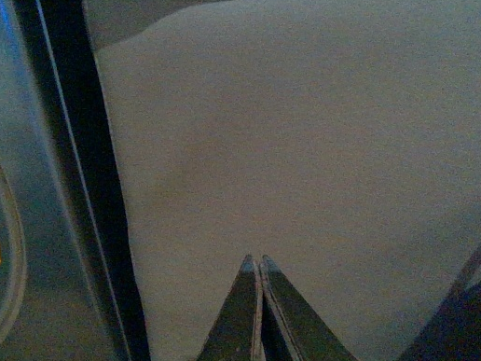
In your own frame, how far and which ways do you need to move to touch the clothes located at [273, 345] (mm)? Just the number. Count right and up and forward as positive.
(+4, -1, -24)

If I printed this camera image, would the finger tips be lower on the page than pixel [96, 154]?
yes

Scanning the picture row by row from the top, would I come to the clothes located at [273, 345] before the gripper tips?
no

